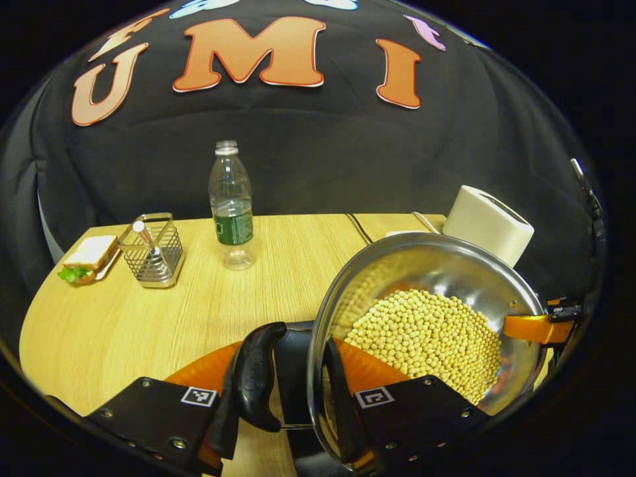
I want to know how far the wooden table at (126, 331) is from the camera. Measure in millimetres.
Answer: around 180 millimetres
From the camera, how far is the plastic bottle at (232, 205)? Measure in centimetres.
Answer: around 28 centimetres
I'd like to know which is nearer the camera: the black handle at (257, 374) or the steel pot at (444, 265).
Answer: the black handle
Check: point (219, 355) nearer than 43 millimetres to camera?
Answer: no
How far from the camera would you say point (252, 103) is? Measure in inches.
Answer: around 15 inches
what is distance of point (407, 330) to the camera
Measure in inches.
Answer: around 7 inches
